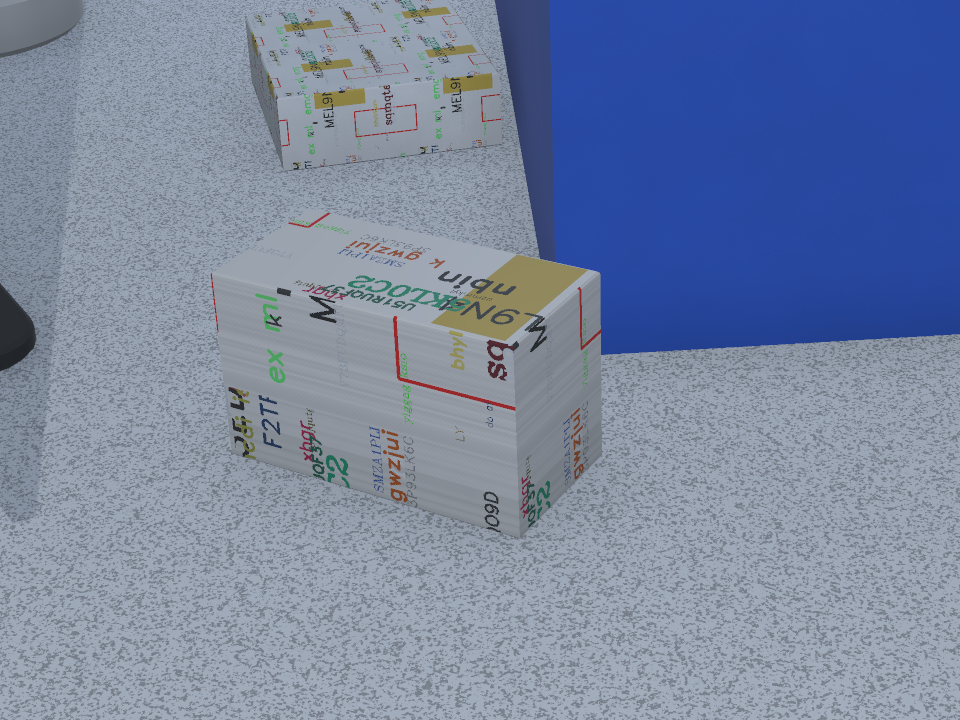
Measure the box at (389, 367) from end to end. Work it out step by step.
Real span ≈ 14.2 cm
Edge pixels: (217, 330), (601, 414)
Apparent span = √((601 - 217)² + (414 - 330)²) = 393 px
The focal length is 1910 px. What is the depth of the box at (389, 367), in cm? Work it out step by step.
Depth = focal length · real span / apparent span = 1910 · 14.2 / 393 = 69.0 cm
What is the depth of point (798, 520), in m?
0.67
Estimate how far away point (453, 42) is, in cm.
99.7
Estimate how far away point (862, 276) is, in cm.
76.4
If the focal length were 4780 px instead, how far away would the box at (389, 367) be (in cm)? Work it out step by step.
Depth = focal length · real span / apparent span = 4780 · 14.2 / 393 = 172.7 cm
